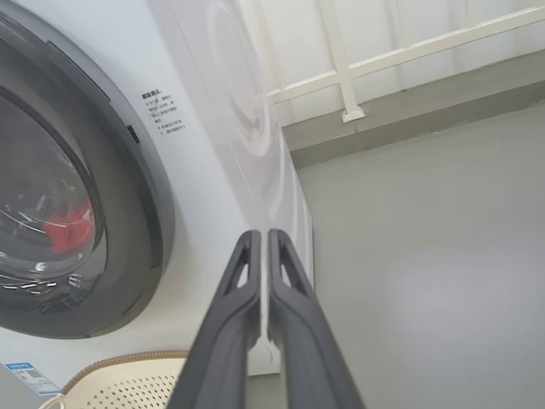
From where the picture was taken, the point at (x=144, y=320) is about 560mm away.
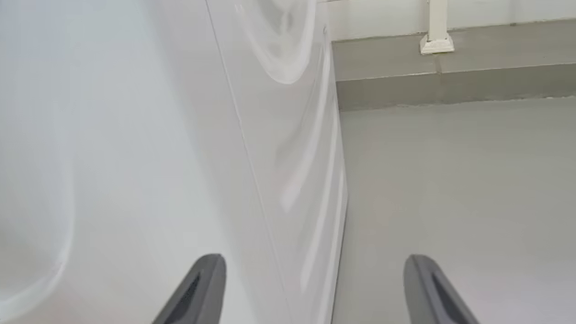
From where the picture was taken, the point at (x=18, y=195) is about 298mm away.
